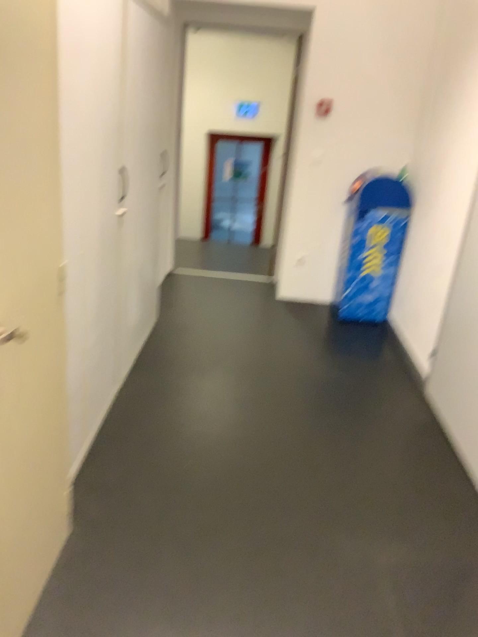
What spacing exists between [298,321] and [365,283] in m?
0.57

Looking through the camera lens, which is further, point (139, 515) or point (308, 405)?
point (308, 405)

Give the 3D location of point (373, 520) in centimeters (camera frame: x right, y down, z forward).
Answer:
(53, 82, 210)

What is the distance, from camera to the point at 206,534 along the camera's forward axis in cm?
194

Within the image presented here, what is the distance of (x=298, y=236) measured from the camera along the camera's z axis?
4.27 metres

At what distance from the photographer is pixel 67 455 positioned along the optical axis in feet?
5.98

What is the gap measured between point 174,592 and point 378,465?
1135 millimetres

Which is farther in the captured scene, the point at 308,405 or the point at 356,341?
the point at 356,341

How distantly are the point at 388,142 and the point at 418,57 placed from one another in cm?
59

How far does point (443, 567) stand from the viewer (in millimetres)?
1913

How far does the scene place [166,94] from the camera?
13.4 feet

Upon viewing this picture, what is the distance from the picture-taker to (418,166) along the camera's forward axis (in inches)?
150

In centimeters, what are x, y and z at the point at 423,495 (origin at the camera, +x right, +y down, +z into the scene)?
(78, 78, 227)

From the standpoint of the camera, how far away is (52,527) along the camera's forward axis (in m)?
1.71

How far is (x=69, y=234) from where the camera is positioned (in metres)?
1.67

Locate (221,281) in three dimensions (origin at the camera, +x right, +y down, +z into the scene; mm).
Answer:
(-147, -270, 4762)

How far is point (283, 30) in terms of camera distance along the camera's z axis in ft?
13.4

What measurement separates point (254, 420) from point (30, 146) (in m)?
1.81

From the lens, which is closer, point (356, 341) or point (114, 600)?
point (114, 600)

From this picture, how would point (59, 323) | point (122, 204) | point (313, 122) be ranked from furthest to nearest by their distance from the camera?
point (313, 122)
point (122, 204)
point (59, 323)

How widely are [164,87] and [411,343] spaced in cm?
254

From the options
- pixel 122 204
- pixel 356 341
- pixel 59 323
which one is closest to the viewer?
pixel 59 323

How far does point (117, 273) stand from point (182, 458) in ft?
2.97
